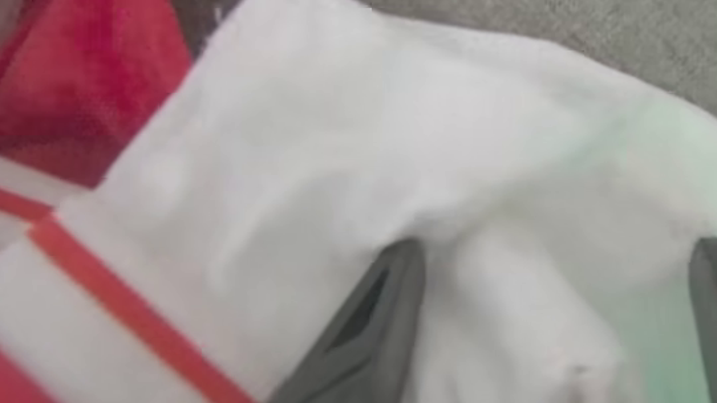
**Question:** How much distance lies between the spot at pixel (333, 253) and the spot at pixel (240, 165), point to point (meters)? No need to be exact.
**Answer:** 0.02 meters

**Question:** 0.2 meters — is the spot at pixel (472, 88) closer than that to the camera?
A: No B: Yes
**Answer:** B

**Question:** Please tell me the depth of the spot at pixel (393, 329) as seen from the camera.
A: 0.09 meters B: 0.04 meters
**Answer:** A

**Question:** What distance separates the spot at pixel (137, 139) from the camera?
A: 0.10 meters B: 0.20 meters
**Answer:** A

